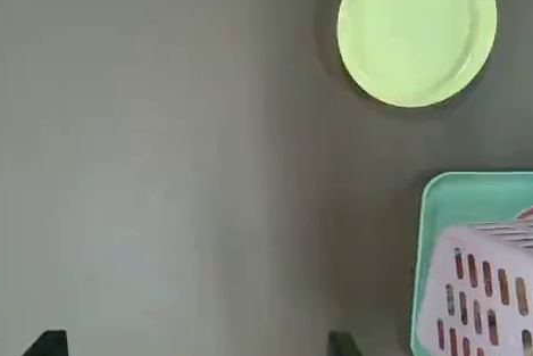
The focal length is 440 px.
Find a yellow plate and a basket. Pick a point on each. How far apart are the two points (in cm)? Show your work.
Yellow plate: pixel (417, 16), depth: about 52.0 cm
Basket: pixel (502, 306), depth: about 36.5 cm
Gap in the image plane: about 30.6 cm
Depth gap = 52.0 - 36.5 = 15.5 cm
Straight-line distance = sqrt(gap in the image plane^2 + depth gap^2) = sqrt(30.6^2 + 15.5^2) = 34.3 cm
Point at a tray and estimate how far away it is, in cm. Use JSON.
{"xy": [455, 198], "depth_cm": 56.1}
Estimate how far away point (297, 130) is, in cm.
54.9
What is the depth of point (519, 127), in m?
0.547
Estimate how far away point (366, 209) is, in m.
0.566
